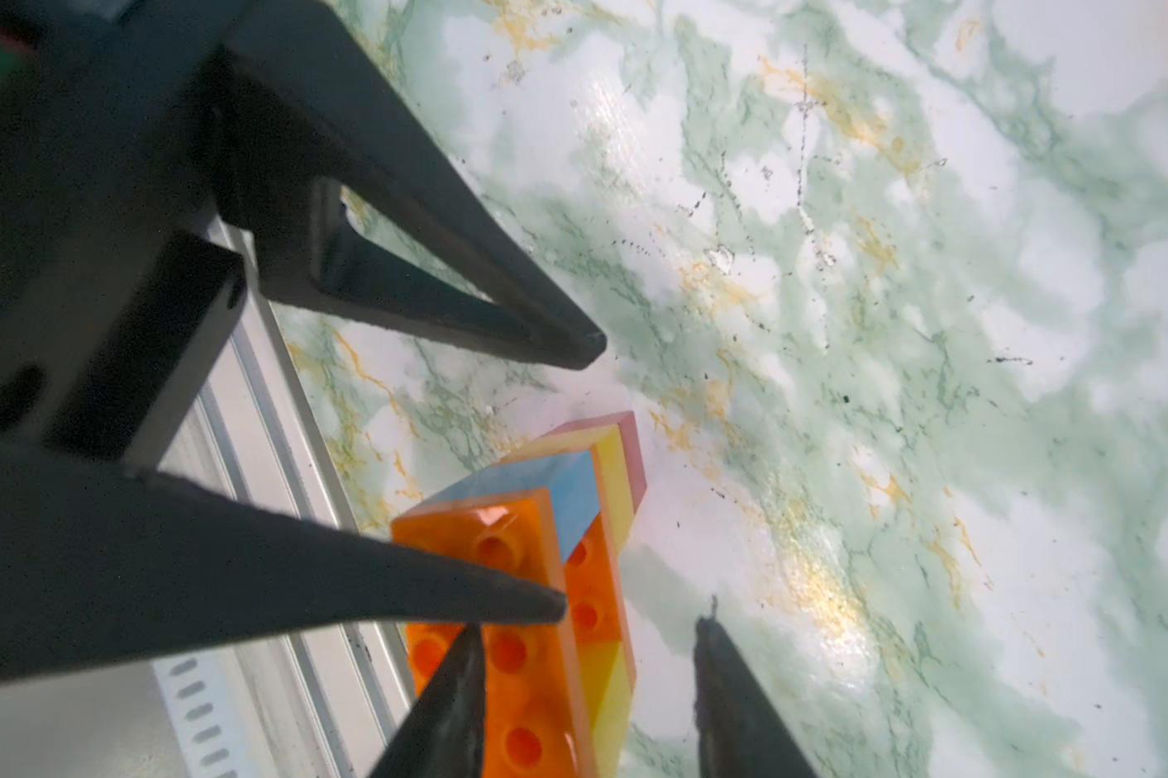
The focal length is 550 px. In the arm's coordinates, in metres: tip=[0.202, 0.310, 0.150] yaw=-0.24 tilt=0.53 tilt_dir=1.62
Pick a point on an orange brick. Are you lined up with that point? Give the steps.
Orange brick: at (531, 713)
Spot straight below the gripper: (639, 492)
Gap right in the picture ≈ -0.013 m
Gap up in the picture ≈ -0.013 m
Picture right, in the arm's axes = (cos(yaw), sin(yaw)) = (cos(-0.24), sin(-0.24)) = (0.971, -0.238)
Picture up, in the arm's axes = (-sin(yaw), cos(yaw)) = (0.238, 0.971)
Move = gap right × picture right + gap up × picture up = -0.013 × (0.971, -0.238) + (-0.013) × (0.238, 0.971) = (-0.016, -0.010) m
New position = tip + move = (0.202, 0.310) + (-0.016, -0.010) = (0.186, 0.300) m
Distance to move = √((-0.016)² + (-0.010)²) = 0.019 m
Lined up (within 0.02 m)? 0.019 < 0.02, so yes
